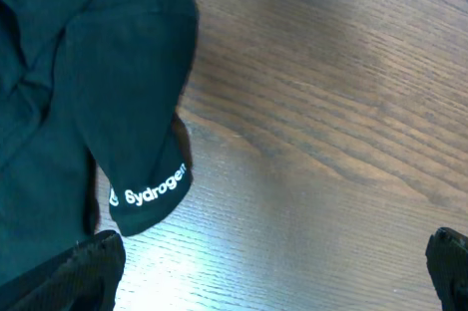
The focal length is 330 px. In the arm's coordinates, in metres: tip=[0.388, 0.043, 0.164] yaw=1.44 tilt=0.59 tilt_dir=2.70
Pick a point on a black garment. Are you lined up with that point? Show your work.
Black garment: pixel (76, 21)
Going straight down, the gripper lands at: (233, 194)
Gap right in the image ≈ -0.120 m
Gap up in the image ≈ 0.127 m
Image right, in the arm's axes = (cos(yaw), sin(yaw)) = (cos(1.44), sin(1.44)) = (0.130, 0.991)
Image up, in the arm's axes = (-sin(yaw), cos(yaw)) = (-0.991, 0.130)
Move = gap right × image right + gap up × image up = -0.120 × (0.130, 0.991) + 0.127 × (-0.991, 0.130) = (-0.141, -0.102) m
Goal = tip + move = (0.388, 0.043) + (-0.141, -0.102) = (0.247, -0.059) m
Distance to move = √((-0.141)² + (-0.102)²) = 0.174 m
Lined up (within 0.02 m)? 0.174 ≥ 0.02, so no
